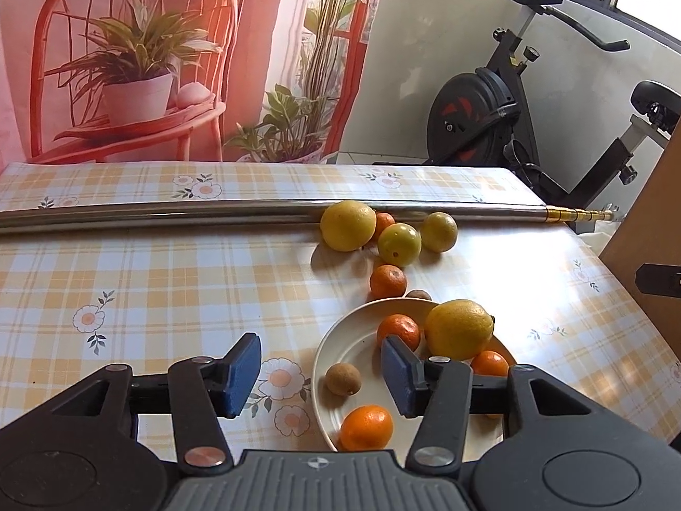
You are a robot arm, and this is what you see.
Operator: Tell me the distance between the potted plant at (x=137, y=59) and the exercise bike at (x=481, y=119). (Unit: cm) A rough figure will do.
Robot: about 111 cm
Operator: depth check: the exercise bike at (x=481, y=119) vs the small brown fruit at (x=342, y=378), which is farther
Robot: the exercise bike
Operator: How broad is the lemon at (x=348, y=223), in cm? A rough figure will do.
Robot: about 6 cm
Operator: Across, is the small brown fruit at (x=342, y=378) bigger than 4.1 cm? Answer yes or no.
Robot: no
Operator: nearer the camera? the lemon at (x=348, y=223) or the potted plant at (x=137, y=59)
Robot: the lemon
